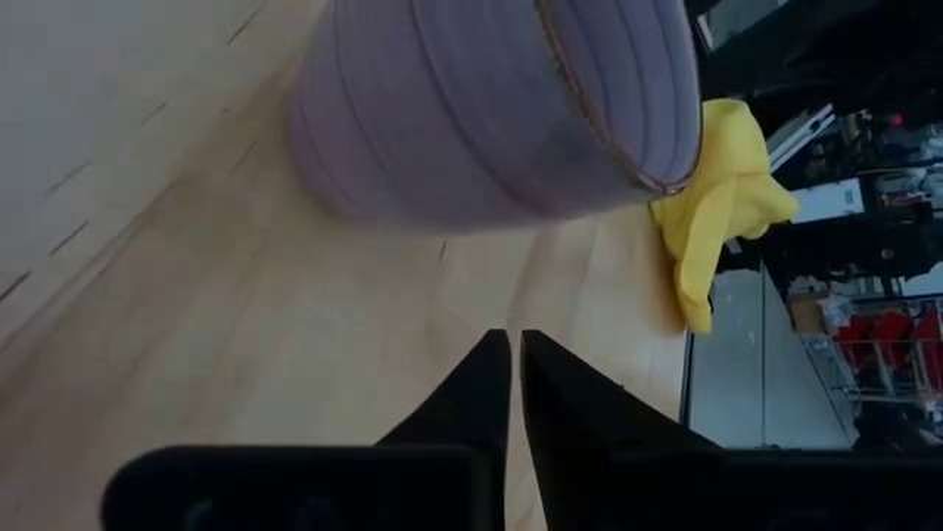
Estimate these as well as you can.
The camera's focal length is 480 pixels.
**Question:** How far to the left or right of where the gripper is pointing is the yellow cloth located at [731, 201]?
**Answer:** 176 mm to the right

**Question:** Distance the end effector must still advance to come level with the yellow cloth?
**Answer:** 247 mm

